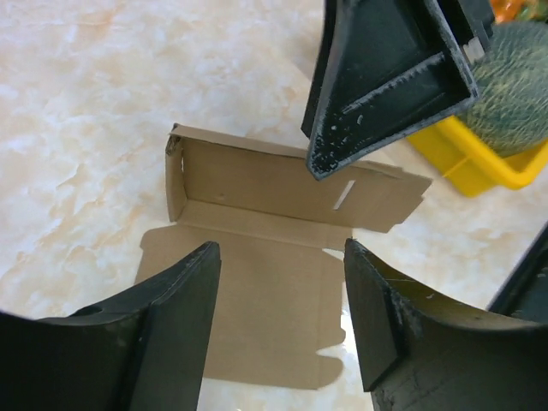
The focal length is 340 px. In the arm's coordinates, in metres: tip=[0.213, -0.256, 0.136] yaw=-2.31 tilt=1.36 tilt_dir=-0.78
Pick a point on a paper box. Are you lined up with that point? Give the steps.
Paper box: pixel (244, 194)
Going straight down, the gripper lands at: (249, 303)
Offset right in the picture ≈ -0.011 m
Offset up in the picture ≈ 0.078 m
Picture right, in the arm's axes = (cos(yaw), sin(yaw)) = (cos(-2.31), sin(-2.31)) = (-0.674, -0.739)
Picture up, in the arm's axes = (-sin(yaw), cos(yaw)) = (0.739, -0.674)
Move = offset right · picture right + offset up · picture up = -0.011 · (-0.674, -0.739) + 0.078 · (0.739, -0.674) = (0.065, -0.044) m
Target = tip + move = (0.213, -0.256) + (0.065, -0.044) = (0.278, -0.300) m
Distance to move = √(0.065² + (-0.044)²) = 0.078 m
Lined up (within 0.02 m)? 0.078 ≥ 0.02, so no
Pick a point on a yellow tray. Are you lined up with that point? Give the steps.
Yellow tray: pixel (465, 160)
Going straight down, the gripper lands at: (249, 303)
Offset right in the picture ≈ 0.185 m
Offset up in the picture ≈ 0.125 m
Picture right, in the arm's axes = (cos(yaw), sin(yaw)) = (cos(-2.31), sin(-2.31)) = (-0.674, -0.739)
Picture up, in the arm's axes = (-sin(yaw), cos(yaw)) = (0.739, -0.674)
Move = offset right · picture right + offset up · picture up = 0.185 · (-0.674, -0.739) + 0.125 · (0.739, -0.674) = (-0.032, -0.221) m
Target = tip + move = (0.213, -0.256) + (-0.032, -0.221) = (0.181, -0.477) m
Distance to move = √((-0.032)² + (-0.221)²) = 0.223 m
Lined up (within 0.02 m)? 0.223 ≥ 0.02, so no
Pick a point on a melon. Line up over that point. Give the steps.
Melon: pixel (509, 117)
Going straight down, the gripper lands at: (249, 303)
Offset right in the picture ≈ 0.195 m
Offset up in the picture ≈ 0.138 m
Picture right, in the arm's axes = (cos(yaw), sin(yaw)) = (cos(-2.31), sin(-2.31)) = (-0.674, -0.739)
Picture up, in the arm's axes = (-sin(yaw), cos(yaw)) = (0.739, -0.674)
Move = offset right · picture right + offset up · picture up = 0.195 · (-0.674, -0.739) + 0.138 · (0.739, -0.674) = (-0.029, -0.237) m
Target = tip + move = (0.213, -0.256) + (-0.029, -0.237) = (0.184, -0.493) m
Distance to move = √((-0.029)² + (-0.237)²) = 0.239 m
Lined up before the move (within 0.02 m)? 0.239 ≥ 0.02, so no
